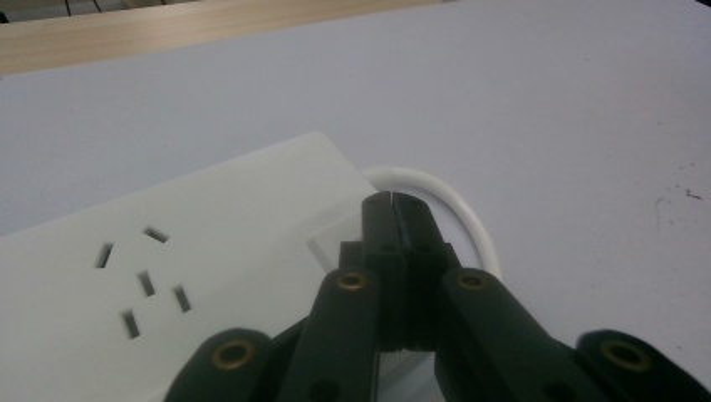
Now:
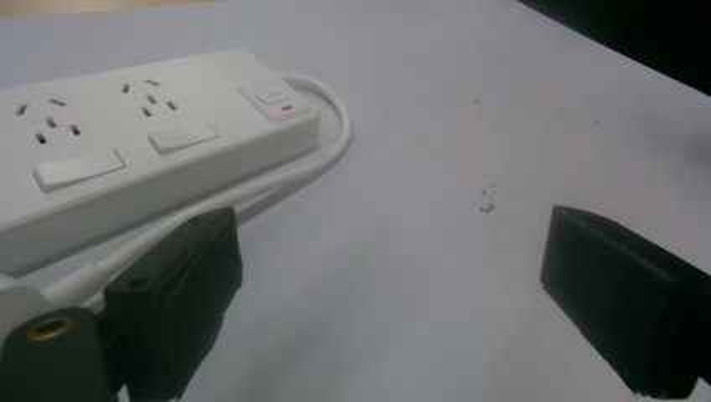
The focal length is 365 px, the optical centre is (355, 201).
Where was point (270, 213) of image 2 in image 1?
out of view
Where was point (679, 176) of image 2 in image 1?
out of view
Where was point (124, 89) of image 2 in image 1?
[106, 252]
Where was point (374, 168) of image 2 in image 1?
hidden
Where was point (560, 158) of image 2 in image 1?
out of view
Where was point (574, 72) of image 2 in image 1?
out of view
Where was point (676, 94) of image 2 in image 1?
out of view
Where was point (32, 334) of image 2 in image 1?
on the gripper
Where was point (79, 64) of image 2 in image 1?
[73, 157]
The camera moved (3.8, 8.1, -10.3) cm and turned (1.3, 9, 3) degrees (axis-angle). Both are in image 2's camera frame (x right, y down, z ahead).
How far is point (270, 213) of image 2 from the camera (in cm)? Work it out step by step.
In image 1: out of view, so can't triangulate
Depth by eye ~ 18.9 cm
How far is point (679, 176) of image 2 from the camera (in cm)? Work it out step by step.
In image 1: out of view, so can't triangulate
Depth by eye ~ 30.9 cm
